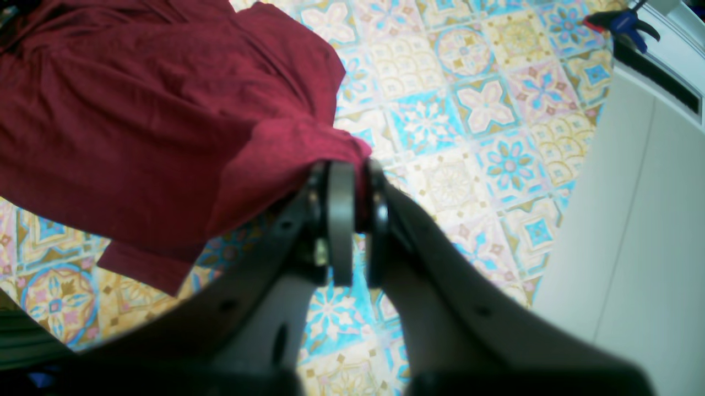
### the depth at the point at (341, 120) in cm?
38.4

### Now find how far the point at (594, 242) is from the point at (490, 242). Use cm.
13.9

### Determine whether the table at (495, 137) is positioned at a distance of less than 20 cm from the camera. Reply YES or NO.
NO

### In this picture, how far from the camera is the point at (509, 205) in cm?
37.6

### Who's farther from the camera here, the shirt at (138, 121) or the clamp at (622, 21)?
clamp

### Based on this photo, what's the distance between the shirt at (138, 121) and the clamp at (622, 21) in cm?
66.2

